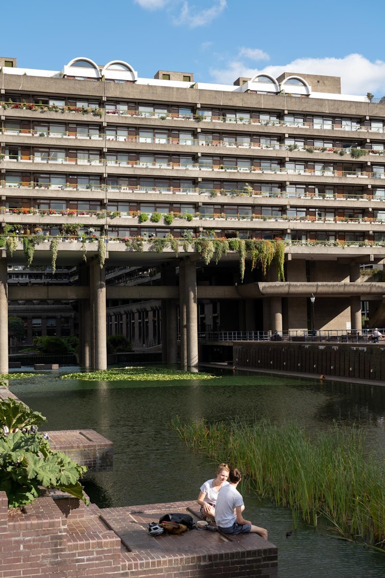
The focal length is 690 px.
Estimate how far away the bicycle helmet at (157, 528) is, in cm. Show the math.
Edges: (147, 529), (164, 529)
Actual span: about 25.3 cm
Apparent span = 164 - 147 = 17 px
Distance = focal length * actual span / apparent span = 690 * 25.3 / 17 = 1026.9 cm
